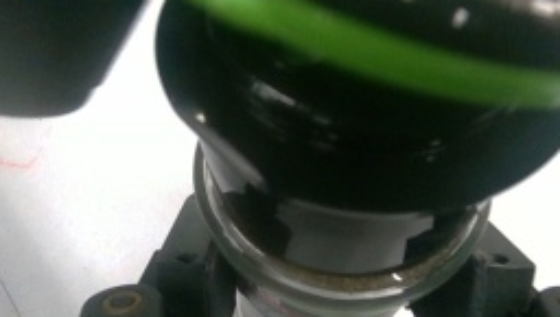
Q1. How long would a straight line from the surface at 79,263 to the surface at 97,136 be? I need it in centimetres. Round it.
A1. The distance is about 5 cm.

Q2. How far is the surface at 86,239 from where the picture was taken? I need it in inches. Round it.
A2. The depth is 6 in.

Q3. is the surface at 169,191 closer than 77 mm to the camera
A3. no

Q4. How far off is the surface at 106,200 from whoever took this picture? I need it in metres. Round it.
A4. 0.15 m or so.

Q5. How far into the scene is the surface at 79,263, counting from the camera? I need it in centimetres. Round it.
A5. It's roughly 14 cm from the lens.

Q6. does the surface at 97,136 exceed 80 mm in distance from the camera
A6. yes

